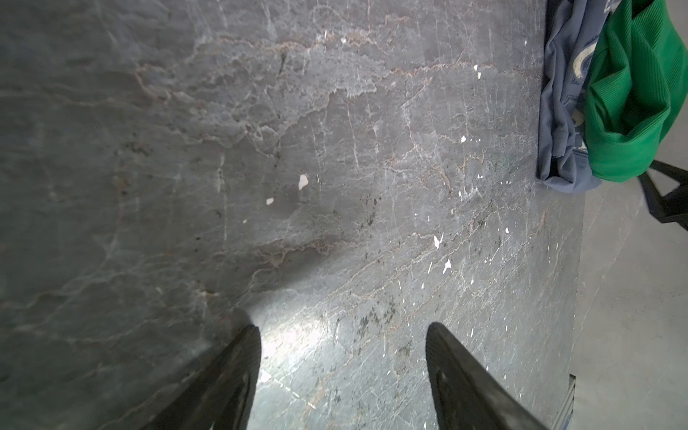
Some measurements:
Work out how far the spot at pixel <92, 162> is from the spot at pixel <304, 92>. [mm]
72mm
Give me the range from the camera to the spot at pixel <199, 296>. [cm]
8.3cm
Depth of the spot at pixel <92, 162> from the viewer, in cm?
6.6cm
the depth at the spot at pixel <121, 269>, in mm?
71mm
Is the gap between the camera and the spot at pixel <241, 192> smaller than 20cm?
yes
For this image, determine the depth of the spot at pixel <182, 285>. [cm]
8.0cm
